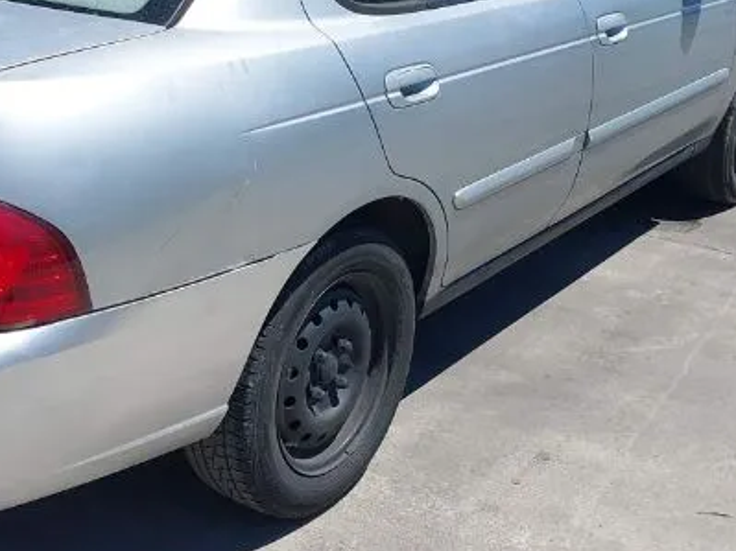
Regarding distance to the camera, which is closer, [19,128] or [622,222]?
[19,128]

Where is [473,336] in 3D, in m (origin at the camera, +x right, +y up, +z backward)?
(0.33, -0.19, -4.43)

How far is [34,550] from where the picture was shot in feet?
10.2

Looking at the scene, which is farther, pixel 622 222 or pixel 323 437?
pixel 622 222

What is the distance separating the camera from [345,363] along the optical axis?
3.30m

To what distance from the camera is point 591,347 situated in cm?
442

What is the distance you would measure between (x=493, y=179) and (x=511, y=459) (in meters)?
0.75

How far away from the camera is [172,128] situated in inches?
98.2

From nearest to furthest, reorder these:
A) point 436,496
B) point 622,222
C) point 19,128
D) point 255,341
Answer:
point 19,128, point 255,341, point 436,496, point 622,222

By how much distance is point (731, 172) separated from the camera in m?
5.61

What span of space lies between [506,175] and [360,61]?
2.54ft

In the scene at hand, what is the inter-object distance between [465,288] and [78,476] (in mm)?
1499

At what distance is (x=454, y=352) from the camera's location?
430cm

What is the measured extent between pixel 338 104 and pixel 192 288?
554 millimetres

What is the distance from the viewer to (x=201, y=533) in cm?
324

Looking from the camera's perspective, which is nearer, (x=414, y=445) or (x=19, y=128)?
(x=19, y=128)

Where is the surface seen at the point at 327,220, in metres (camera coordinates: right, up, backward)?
(-0.09, 0.12, -2.90)

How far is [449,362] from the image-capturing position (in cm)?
423

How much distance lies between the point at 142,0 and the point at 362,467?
1.32m

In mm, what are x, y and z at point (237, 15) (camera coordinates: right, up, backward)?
(-269, 538, -2757)

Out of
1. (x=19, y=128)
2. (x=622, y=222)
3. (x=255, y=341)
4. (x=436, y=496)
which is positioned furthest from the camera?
(x=622, y=222)

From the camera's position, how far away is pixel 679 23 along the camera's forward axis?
14.8ft

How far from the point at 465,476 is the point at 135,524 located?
0.87 metres
